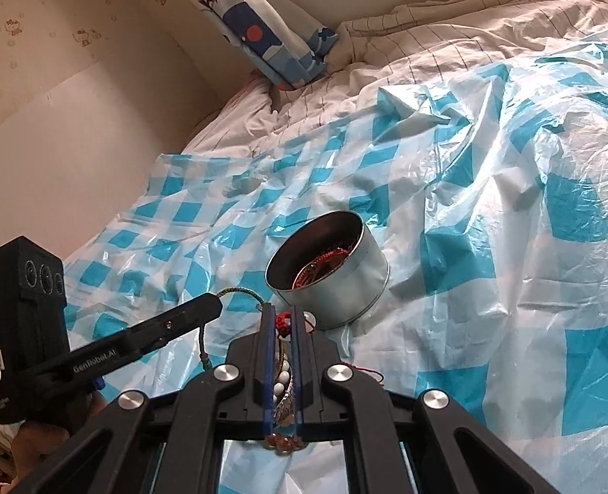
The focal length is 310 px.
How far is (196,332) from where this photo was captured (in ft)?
1.078

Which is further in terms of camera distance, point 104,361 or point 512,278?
point 512,278

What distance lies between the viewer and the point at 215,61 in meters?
1.132

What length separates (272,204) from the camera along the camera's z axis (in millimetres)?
499

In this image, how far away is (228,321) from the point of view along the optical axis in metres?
0.317

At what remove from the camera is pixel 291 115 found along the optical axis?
0.795 metres

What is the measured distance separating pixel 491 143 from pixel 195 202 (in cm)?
58.7

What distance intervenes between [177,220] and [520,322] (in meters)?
0.641

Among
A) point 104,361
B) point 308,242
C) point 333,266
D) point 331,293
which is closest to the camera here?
point 104,361

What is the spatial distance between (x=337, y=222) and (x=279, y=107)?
0.749 metres

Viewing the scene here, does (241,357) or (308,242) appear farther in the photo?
(308,242)

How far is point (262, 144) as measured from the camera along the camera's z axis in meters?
0.773

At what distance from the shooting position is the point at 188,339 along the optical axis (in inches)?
12.51

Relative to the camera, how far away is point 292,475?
0.145 m

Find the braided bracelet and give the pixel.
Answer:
[235, 288]

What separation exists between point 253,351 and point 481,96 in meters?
0.412

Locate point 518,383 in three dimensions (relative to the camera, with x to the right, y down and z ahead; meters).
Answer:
(0.099, 0.062, 0.104)

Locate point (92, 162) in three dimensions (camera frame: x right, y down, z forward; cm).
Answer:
(-70.5, -28.2, 81.9)
